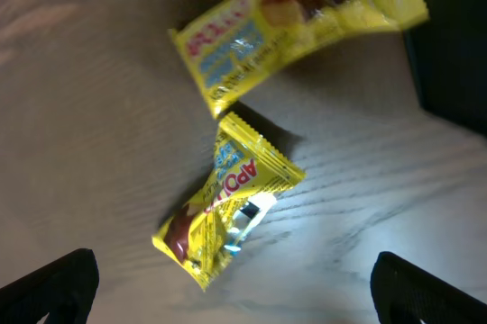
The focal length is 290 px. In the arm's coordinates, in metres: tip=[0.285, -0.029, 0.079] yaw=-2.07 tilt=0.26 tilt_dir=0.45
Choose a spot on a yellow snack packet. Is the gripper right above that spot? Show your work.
Yellow snack packet: at (200, 237)
Where the gripper would land: (253, 196)
Error right in the picture ~ -0.030 m
Error up in the picture ~ -0.029 m
Picture right, in the arm's axes = (cos(yaw), sin(yaw)) = (cos(-2.07), sin(-2.07)) = (-0.479, -0.878)
Picture up, in the arm's axes = (-sin(yaw), cos(yaw)) = (0.878, -0.479)
Move = error right * picture right + error up * picture up = -0.030 * (-0.479, -0.878) + (-0.029) * (0.878, -0.479) = (-0.011, 0.040) m
Target = tip + move = (0.285, -0.029) + (-0.011, 0.040) = (0.274, 0.011) m
Length of the move = sqrt((-0.011)**2 + 0.040**2) = 0.041 m
Lined up (within 0.02 m)? 0.041 >= 0.02, so no
